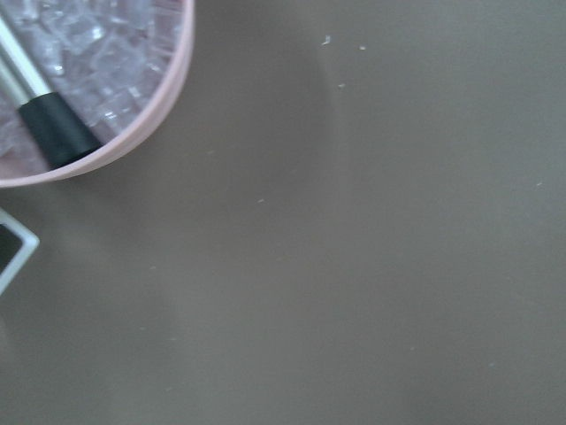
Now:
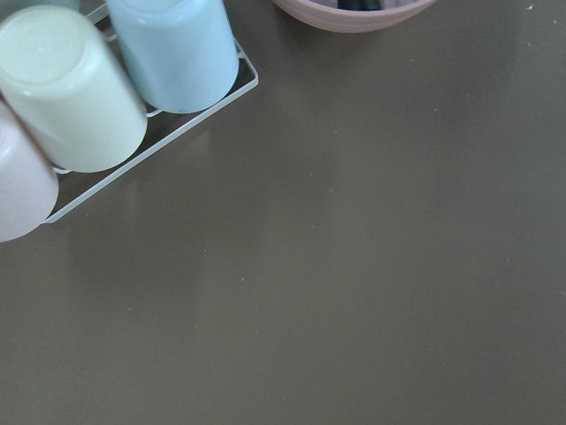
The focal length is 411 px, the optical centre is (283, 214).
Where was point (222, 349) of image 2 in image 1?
out of view
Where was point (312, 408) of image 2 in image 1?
out of view
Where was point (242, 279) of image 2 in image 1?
out of view
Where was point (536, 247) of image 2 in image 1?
[495, 293]
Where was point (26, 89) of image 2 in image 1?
out of view
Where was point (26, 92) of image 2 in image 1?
out of view
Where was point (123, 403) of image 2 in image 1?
out of view
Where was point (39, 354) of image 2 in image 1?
out of view
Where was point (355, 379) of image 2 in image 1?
out of view
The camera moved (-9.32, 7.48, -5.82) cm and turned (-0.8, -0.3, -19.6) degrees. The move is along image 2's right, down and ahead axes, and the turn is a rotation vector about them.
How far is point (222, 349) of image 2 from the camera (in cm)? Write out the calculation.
Same point in image 1: out of view, so can't triangulate
Depth by eye: about 36.1 cm
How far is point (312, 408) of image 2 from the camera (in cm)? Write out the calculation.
Same point in image 1: out of view, so can't triangulate
Depth by eye: about 36.0 cm
